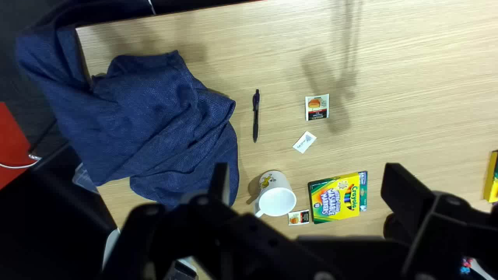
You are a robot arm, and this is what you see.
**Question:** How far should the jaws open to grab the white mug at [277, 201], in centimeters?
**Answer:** 9.1 centimeters

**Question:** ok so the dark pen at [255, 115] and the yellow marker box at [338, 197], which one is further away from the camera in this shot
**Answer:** The yellow marker box

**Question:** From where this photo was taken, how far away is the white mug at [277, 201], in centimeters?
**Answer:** 74.4 centimeters

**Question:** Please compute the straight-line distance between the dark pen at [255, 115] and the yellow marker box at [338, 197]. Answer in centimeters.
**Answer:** 38.9 centimeters

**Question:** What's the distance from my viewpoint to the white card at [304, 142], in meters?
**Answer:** 0.752 meters

